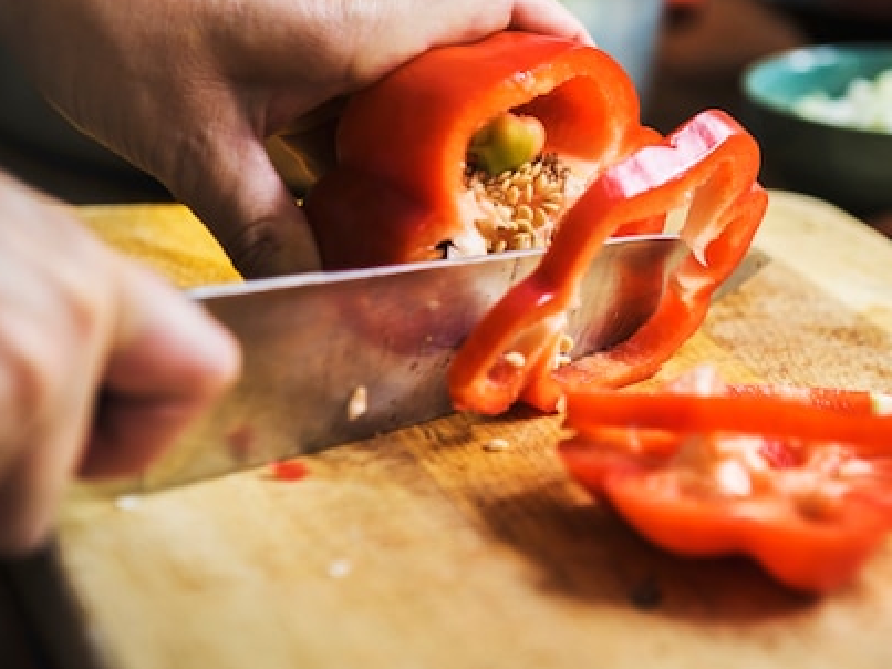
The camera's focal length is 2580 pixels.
Q: Could a parallel gripper set to 2 centimetres close around the kitchen knife @ (x=379, y=346)?
A: no
Q: What is the distance between the camera and the kitchen knife @ (x=379, y=346)?
A: Roughly 68.9 centimetres from the viewpoint.
